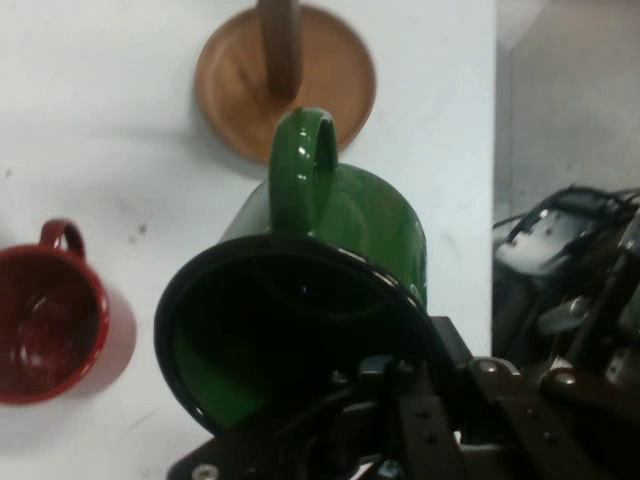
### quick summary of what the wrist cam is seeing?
A robot gripper is at a green mug with a black rim, with a red mug to the left and a round wooden base with an upright post behind it.

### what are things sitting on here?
a white tabletop

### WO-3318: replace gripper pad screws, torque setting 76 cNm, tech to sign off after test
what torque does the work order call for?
76 cNm

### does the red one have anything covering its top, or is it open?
It's open at the top, with no lid on it.

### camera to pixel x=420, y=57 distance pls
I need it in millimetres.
approximately 539 mm

